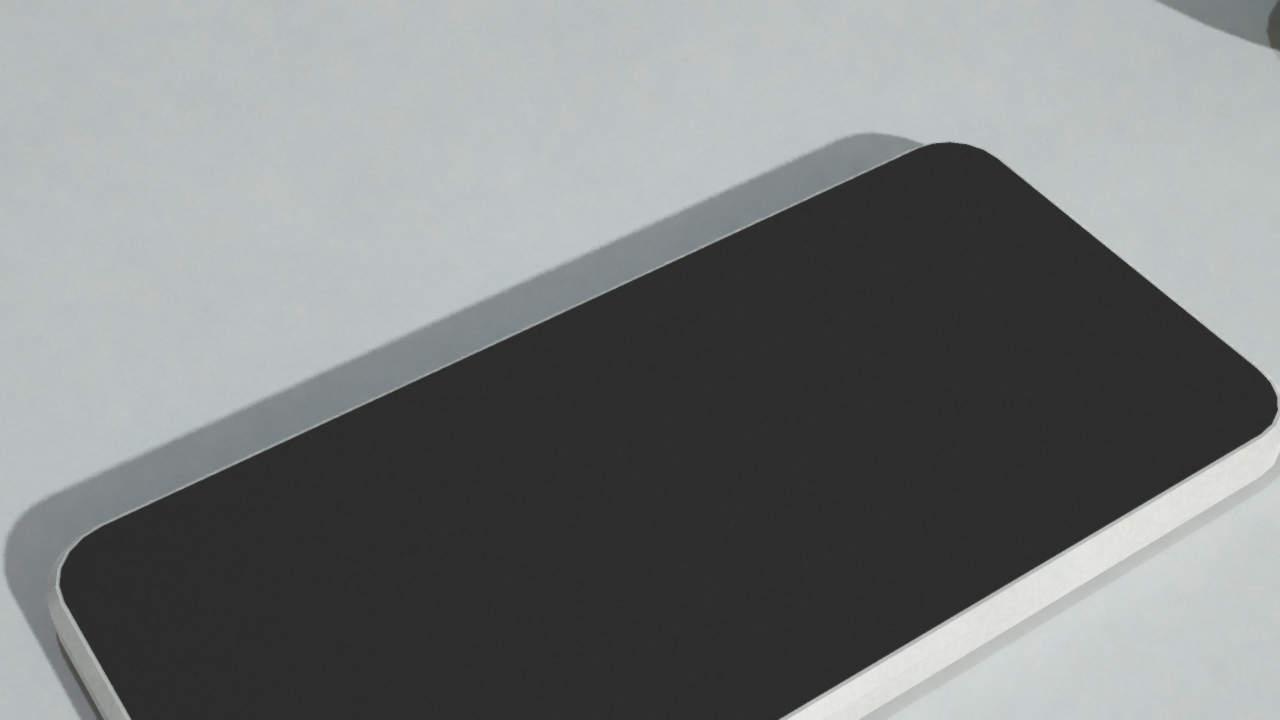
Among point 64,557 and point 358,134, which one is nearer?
point 64,557

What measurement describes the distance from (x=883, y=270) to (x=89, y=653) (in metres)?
0.118

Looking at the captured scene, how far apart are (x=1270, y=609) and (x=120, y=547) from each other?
142 mm

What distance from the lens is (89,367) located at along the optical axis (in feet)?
0.866

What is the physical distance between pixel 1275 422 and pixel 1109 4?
104 millimetres

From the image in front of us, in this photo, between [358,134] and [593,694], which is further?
[358,134]

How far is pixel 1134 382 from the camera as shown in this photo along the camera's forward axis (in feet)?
0.824

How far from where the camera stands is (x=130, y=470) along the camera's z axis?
0.824ft

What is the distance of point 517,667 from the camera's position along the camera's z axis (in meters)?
0.220

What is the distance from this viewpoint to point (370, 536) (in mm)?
233

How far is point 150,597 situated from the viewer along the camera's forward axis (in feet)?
0.743

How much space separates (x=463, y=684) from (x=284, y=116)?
0.120 m

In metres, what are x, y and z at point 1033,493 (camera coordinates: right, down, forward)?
(0.049, 0.017, 0.238)

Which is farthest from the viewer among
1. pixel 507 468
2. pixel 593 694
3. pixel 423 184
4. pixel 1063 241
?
pixel 423 184

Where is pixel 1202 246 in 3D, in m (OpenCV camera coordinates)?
(0.084, -0.017, 0.282)

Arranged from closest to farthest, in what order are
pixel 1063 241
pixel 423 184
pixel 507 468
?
1. pixel 507 468
2. pixel 1063 241
3. pixel 423 184

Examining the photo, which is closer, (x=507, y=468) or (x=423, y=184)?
(x=507, y=468)

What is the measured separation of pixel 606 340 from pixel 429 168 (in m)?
0.054

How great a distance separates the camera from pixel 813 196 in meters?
0.277

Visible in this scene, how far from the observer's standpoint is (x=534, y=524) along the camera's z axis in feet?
0.768

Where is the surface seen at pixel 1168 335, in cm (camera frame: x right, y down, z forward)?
(7.2, -0.3, 25.7)

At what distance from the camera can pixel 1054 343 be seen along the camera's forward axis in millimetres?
256

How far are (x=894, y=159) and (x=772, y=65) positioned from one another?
0.038m
